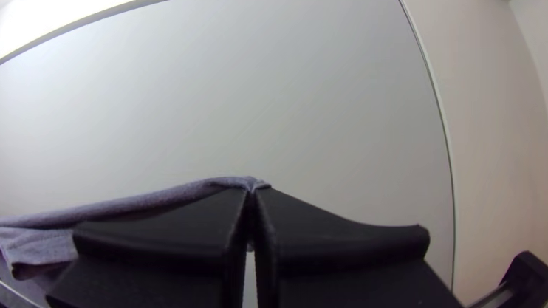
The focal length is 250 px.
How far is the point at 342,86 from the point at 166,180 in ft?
1.68

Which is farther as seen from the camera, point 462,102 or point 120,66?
point 462,102

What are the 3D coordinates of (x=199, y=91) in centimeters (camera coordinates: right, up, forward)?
(-18.8, 15.6, 61.3)

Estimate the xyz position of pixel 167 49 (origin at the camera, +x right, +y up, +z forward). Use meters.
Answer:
(-0.295, 0.285, 0.616)

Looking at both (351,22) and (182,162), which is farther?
(351,22)

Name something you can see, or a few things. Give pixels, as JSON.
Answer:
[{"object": "fabric", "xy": [120, 204]}]

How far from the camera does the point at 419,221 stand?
63.5cm

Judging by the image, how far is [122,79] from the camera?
59.9 cm

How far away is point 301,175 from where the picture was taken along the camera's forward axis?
616mm

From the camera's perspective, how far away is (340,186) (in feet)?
2.04

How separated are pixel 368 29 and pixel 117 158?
0.81m

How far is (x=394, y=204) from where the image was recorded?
630mm

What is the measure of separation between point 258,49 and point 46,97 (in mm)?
726

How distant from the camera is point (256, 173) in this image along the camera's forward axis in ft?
1.99

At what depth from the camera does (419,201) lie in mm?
636

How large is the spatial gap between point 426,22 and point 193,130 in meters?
0.83

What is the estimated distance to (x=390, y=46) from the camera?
661 mm
